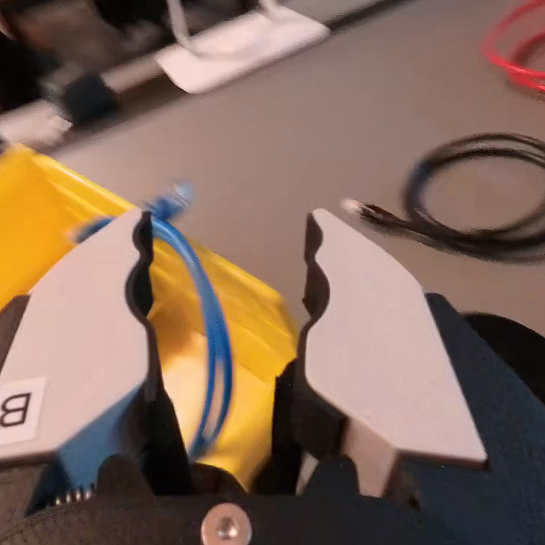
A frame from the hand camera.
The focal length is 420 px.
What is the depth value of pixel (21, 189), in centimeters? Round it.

33

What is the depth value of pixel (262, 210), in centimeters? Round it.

37

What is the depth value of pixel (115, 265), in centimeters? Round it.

10

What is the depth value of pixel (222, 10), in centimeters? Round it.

268

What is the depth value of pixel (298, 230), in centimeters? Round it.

35

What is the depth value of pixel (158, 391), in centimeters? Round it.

25

